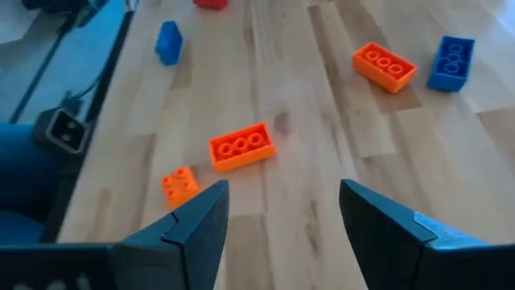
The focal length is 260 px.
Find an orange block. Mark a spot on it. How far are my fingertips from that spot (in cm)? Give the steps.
Where the fingertips would meet: at (288, 189), depth ≈ 10.9 cm
Orange block: at (242, 147), depth ≈ 27.0 cm
Forward = object depth - fingertip depth = 27.0 - 10.9 = 16.1 cm
Right of the fingertips ≈ -3.1 cm
Down from the fingertips ≈ -1.7 cm
Straight-line distance = √(forward² + right² + down²) = √(16.1² + (-3.1)² + (-1.7)²) = 16.5 cm
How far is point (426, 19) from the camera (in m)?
0.353
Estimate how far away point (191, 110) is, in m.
0.337
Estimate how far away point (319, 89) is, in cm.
31.9
